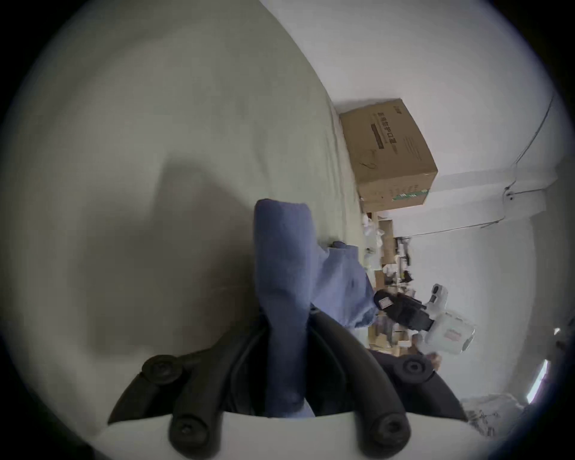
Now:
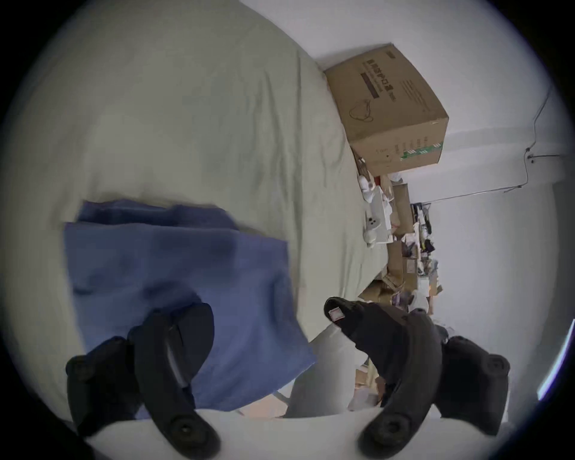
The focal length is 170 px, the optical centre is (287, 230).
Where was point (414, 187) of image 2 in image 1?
[398, 223]
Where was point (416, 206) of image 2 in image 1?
[397, 239]
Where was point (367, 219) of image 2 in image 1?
[366, 249]
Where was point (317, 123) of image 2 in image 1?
[343, 171]
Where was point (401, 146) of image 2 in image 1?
[395, 190]
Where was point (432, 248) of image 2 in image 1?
[410, 279]
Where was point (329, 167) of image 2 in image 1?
[350, 208]
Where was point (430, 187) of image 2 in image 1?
[412, 223]
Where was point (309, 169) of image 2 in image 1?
[344, 210]
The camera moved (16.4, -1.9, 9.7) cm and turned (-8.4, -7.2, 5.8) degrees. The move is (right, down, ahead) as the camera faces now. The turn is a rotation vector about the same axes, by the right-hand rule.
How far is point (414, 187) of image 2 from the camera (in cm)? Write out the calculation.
In image 1: (398, 223)
Lens distortion: too large to triangulate
Estimated depth ≈ 219.8 cm
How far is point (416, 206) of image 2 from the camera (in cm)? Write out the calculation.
In image 1: (397, 239)
Lens distortion: too large to triangulate
Estimated depth ≈ 226.0 cm
